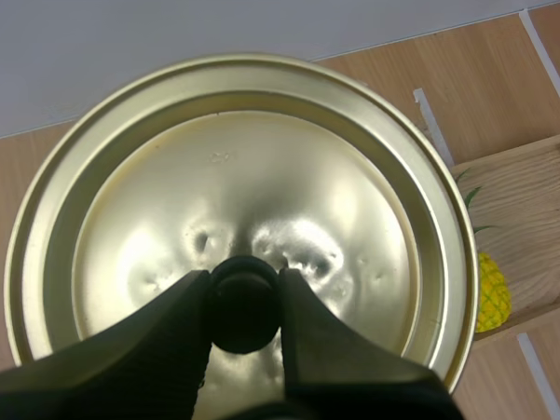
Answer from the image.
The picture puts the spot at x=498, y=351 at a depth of 13 in.
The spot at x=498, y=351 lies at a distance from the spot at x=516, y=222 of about 5 in.
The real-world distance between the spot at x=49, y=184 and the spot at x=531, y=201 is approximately 16 in.
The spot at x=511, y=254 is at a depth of 14 in.
